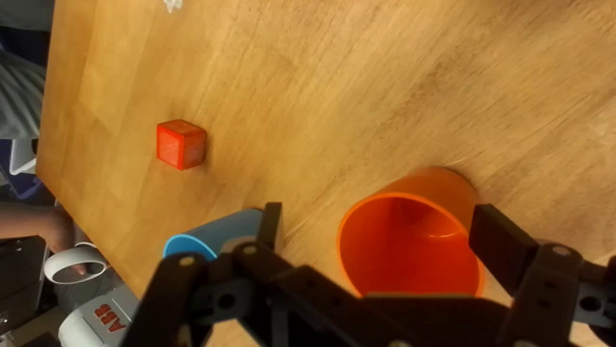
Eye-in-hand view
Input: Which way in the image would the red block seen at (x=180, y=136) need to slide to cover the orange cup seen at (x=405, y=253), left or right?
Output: right
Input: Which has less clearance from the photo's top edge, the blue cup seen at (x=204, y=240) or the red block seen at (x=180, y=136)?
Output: the red block
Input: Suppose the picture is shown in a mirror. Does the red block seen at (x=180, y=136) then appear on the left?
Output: no
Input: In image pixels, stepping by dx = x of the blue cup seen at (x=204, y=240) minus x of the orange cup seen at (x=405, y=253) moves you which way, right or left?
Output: left
